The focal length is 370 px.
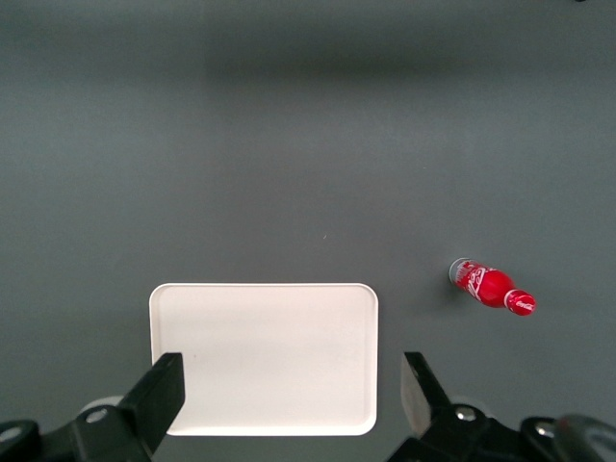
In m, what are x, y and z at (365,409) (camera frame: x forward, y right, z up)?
(0.634, 0.091, -0.306)

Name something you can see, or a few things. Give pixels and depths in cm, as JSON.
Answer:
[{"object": "tray", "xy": [265, 328], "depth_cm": 62.3}, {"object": "bottle", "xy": [491, 287], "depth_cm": 48.1}]

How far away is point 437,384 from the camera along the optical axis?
110mm

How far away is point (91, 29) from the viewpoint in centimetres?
58.5

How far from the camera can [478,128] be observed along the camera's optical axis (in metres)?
0.597

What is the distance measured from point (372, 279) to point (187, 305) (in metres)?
0.312

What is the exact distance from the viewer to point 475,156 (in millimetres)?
601

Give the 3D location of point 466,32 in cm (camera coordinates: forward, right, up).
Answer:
(58.6, 24.5, 31.8)

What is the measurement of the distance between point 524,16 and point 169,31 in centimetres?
56.4

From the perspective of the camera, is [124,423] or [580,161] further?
[580,161]

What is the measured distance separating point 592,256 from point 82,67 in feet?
2.926

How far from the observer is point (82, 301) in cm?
62.0

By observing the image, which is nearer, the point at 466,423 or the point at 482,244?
the point at 466,423

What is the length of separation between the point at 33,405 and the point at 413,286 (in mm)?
683

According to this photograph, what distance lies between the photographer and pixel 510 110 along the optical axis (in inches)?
23.43

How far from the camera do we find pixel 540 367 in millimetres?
629

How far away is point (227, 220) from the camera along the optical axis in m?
0.609
